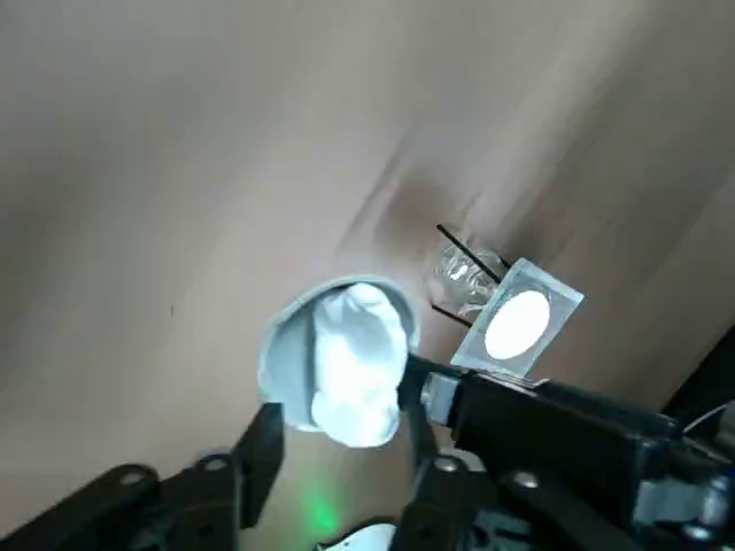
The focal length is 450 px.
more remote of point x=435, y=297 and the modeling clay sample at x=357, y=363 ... point x=435, y=297
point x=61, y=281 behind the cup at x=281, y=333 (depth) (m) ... 0.186
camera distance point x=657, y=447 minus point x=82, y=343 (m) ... -0.251
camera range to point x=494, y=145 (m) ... 0.490
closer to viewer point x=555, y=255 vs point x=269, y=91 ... point x=269, y=91
